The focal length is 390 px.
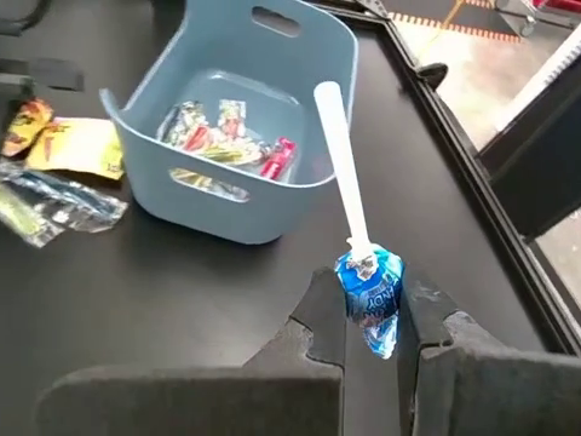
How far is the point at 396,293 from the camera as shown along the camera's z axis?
0.322ft

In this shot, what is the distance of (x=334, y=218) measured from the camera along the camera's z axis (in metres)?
0.436

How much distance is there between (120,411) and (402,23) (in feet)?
10.659

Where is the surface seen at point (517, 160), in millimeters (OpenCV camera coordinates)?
(766, -194, 1279)

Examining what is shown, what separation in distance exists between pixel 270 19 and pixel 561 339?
0.507 m

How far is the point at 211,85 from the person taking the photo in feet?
1.641

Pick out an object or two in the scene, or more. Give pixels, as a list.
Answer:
- white stick (334, 159)

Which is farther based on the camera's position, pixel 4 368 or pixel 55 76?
pixel 55 76

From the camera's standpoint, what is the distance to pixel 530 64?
3083 millimetres

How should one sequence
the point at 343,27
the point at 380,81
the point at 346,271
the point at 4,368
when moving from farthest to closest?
the point at 380,81 > the point at 343,27 > the point at 4,368 > the point at 346,271

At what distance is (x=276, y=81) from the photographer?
511mm

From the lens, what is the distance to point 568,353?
0.415 metres

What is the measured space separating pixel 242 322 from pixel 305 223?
13.1 centimetres

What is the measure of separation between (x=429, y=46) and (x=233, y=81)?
104.26 inches

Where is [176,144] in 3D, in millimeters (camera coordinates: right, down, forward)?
(-118, -76, 413)

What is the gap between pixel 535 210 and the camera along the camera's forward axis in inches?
59.74

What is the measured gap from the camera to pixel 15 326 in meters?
0.287

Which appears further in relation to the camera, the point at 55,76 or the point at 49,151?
the point at 49,151
